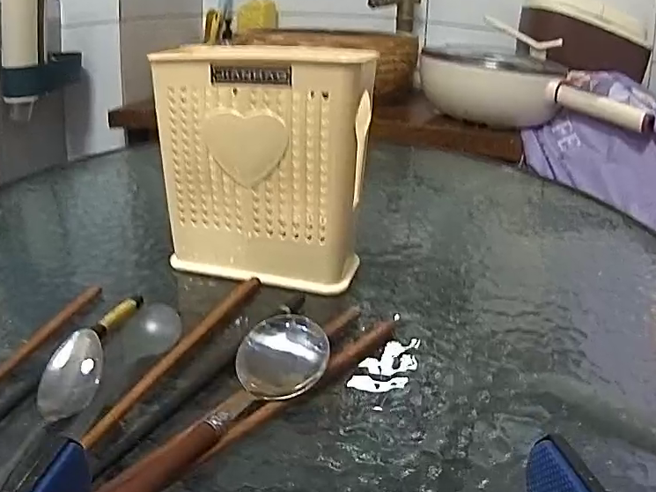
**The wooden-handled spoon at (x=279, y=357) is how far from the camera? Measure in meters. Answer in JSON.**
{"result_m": 0.263}

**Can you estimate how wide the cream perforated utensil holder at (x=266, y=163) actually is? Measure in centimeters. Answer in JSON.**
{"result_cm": 13.6}

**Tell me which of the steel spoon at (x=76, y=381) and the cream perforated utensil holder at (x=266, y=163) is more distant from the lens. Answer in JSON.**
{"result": "cream perforated utensil holder"}

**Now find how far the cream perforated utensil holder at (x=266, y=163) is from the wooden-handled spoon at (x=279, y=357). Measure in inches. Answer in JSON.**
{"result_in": 5.2}

